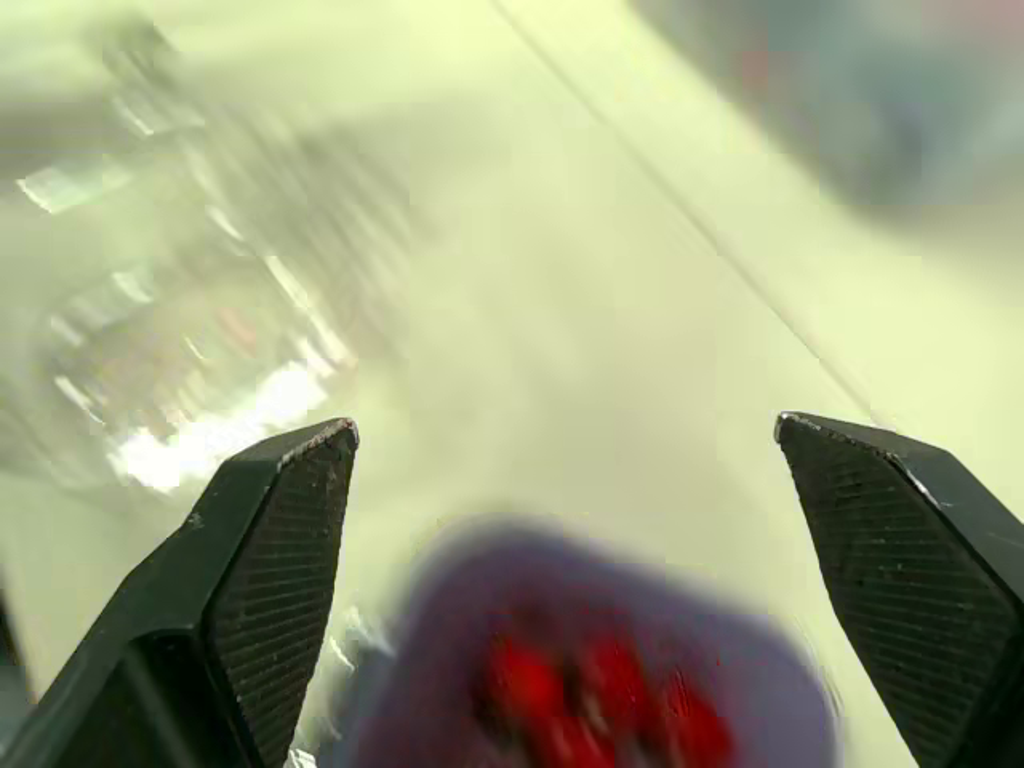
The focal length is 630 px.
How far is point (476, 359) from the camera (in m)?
0.32
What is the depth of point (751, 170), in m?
0.39
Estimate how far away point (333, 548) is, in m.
0.09
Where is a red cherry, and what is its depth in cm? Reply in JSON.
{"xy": [564, 740], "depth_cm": 21.1}
